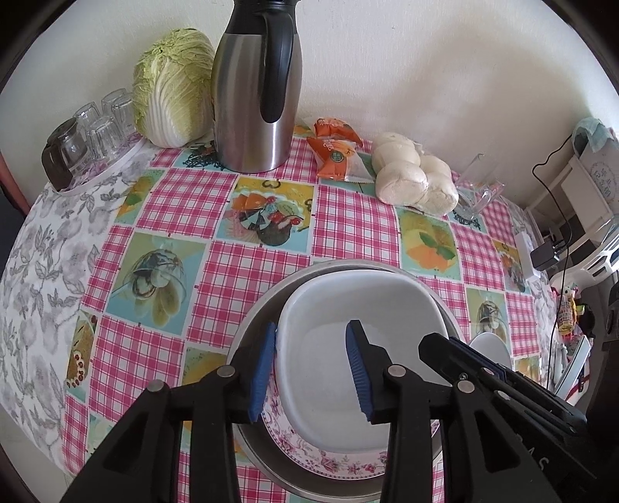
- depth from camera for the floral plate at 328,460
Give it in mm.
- approx. 154 millimeters
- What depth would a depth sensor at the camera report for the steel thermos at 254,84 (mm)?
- approx. 217 millimeters
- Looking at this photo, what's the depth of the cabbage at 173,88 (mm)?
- approx. 218 millimeters
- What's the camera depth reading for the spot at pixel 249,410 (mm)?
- approx. 65 millimeters
